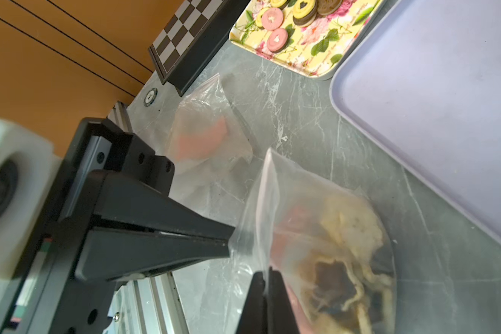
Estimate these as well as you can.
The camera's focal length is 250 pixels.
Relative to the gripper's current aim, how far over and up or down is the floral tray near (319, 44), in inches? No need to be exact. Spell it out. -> right by two inches, up by two inches
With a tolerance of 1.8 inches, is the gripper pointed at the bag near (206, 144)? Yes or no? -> no
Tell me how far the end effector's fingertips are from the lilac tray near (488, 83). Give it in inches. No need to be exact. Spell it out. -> eight inches
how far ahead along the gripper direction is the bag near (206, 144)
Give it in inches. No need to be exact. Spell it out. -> ten inches
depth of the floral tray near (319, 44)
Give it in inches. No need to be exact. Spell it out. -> twelve inches
